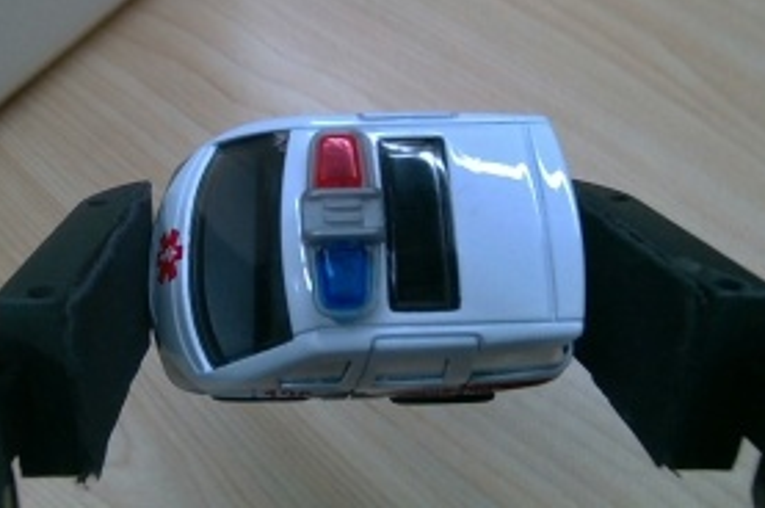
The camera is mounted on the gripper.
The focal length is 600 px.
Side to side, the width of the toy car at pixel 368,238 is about 1.5 in.
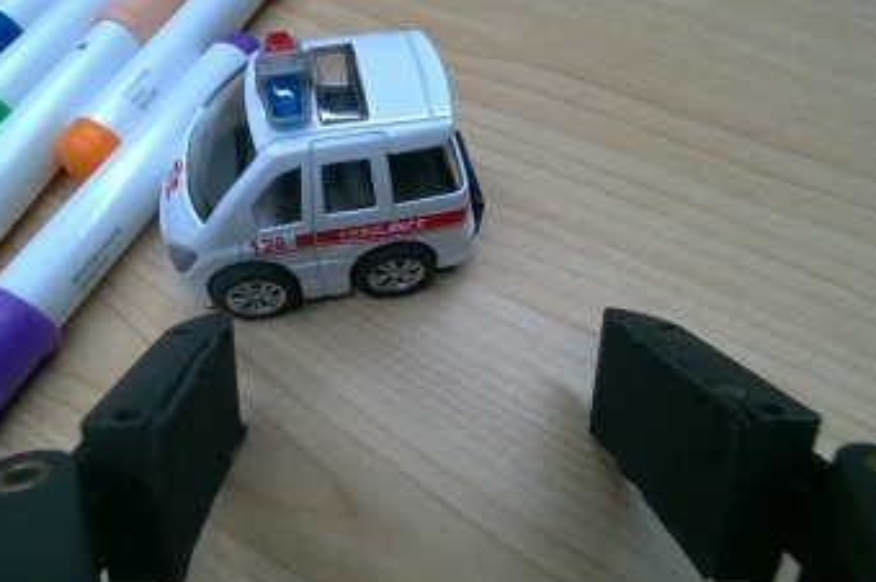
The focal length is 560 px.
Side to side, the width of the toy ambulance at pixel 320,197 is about 2.2 in.
